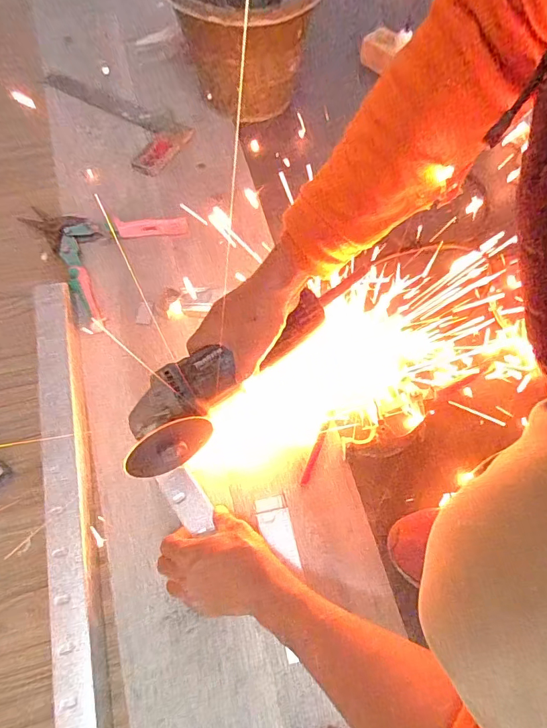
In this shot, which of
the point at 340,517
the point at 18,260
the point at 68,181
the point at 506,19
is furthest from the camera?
the point at 68,181

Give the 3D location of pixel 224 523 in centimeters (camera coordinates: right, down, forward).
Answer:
(-5.1, 17.5, 41.9)

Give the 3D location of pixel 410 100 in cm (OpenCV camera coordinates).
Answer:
(10.2, -18.4, 34.6)

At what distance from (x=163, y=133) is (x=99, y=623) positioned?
2.470 ft

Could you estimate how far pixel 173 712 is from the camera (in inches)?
14.69

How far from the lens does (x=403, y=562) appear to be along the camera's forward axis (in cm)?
42.4

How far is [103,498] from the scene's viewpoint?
0.478 m

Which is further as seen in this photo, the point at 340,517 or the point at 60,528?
the point at 340,517

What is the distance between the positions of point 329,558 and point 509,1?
484 mm

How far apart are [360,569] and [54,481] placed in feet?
1.192

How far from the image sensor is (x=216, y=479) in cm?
49.6

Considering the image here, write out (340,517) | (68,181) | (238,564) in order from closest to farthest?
(238,564), (340,517), (68,181)

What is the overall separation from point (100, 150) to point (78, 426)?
1.567 ft

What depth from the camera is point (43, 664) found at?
395mm

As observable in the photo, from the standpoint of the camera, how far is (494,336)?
0.596 m

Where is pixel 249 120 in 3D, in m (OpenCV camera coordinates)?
(-0.039, -0.399, 0.822)

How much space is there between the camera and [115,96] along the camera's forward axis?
2.730 feet

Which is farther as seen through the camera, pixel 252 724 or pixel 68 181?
pixel 68 181

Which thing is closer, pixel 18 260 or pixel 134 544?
pixel 134 544

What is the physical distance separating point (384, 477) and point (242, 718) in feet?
1.017

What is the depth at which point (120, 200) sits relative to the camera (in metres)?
0.706

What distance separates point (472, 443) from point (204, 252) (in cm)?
48.3

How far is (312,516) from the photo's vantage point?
1.567 feet
